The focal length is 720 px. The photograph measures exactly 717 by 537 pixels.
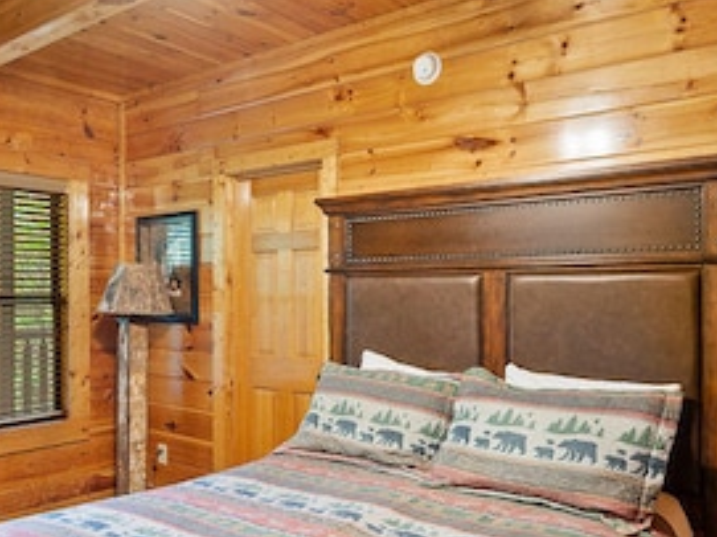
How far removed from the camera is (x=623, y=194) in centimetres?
252

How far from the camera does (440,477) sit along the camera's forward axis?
7.38 feet

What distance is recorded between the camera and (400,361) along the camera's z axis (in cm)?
298

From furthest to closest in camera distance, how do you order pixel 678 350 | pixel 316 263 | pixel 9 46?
pixel 316 263
pixel 9 46
pixel 678 350

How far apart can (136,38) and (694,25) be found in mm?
2398

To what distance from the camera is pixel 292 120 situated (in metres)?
3.66

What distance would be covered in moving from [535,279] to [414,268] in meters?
0.52

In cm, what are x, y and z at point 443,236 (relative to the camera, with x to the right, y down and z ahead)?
(32, -12, 292)

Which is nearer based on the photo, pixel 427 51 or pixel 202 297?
pixel 427 51

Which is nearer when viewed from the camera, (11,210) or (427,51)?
(427,51)

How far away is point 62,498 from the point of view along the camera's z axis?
13.1ft

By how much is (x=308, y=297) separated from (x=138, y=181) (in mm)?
1492

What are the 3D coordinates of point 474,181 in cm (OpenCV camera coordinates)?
(46, -35, 302)

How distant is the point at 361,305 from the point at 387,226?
0.36m

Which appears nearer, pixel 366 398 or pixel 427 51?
pixel 366 398

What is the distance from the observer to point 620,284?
250 cm

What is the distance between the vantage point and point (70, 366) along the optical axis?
411cm

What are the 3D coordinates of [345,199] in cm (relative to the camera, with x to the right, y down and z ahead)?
(-7, -29, 319)

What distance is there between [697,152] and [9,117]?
3.37m

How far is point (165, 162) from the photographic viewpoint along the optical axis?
4.22 metres

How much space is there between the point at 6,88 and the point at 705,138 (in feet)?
11.2

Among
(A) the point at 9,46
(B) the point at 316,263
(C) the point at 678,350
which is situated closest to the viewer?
(C) the point at 678,350

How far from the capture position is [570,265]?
8.57 feet
